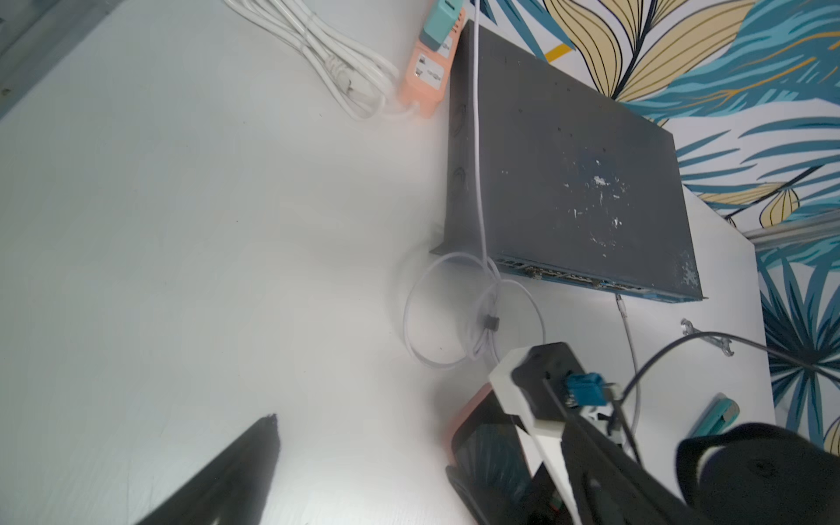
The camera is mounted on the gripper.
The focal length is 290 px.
Input: With depth held fixed, what translation aligns the gripper with the teal adapter, in mm? A rough figure will do. Answer in a sentence.
Output: Move 24mm right and 163mm up.
Input: Along the approach axis, how far is the teal adapter ahead of the jaws, in mm? A rough figure will do. Tell me briefly.
Output: Around 326mm forward.
